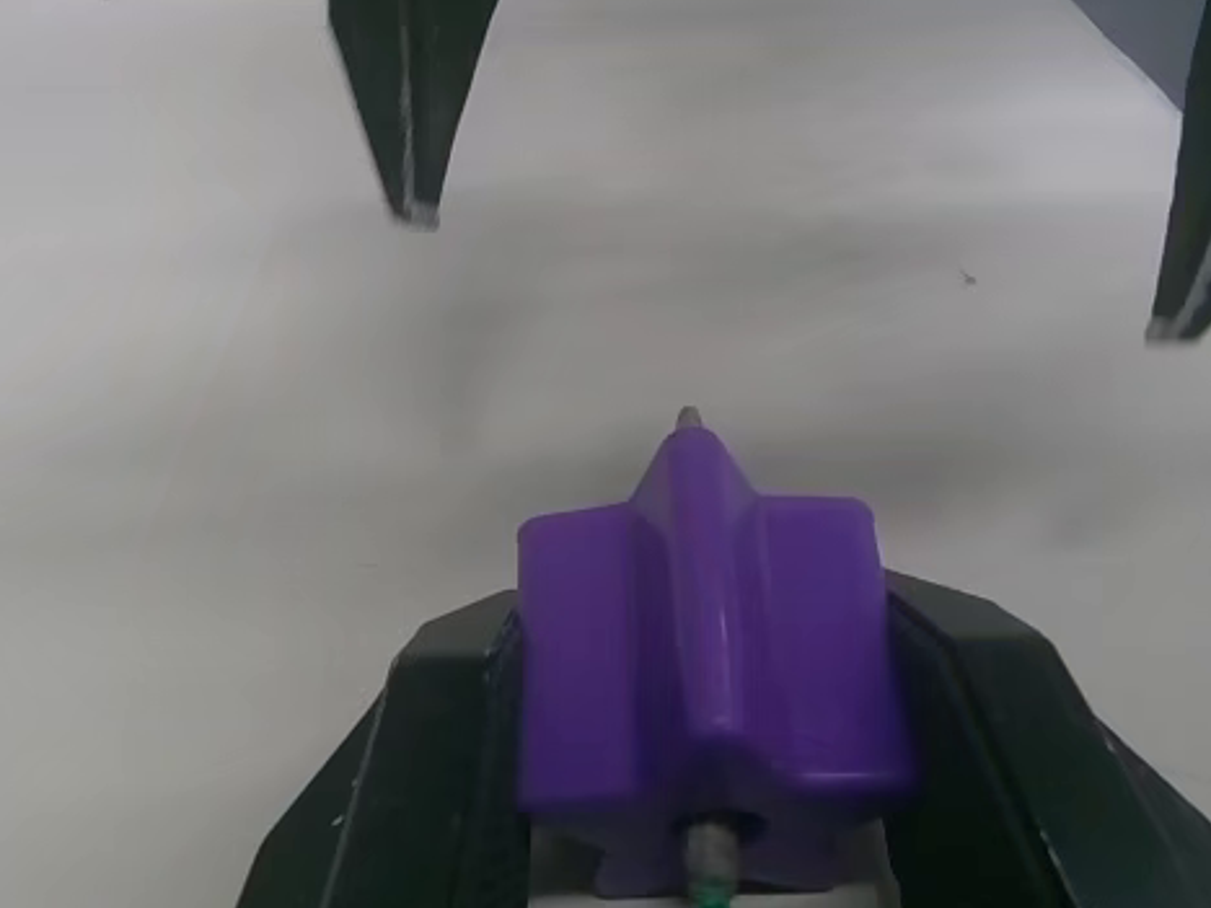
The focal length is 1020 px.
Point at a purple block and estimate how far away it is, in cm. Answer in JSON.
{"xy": [705, 614], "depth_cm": 7.5}
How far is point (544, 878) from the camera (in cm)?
9.4
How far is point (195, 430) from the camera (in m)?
0.135
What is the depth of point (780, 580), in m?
0.084
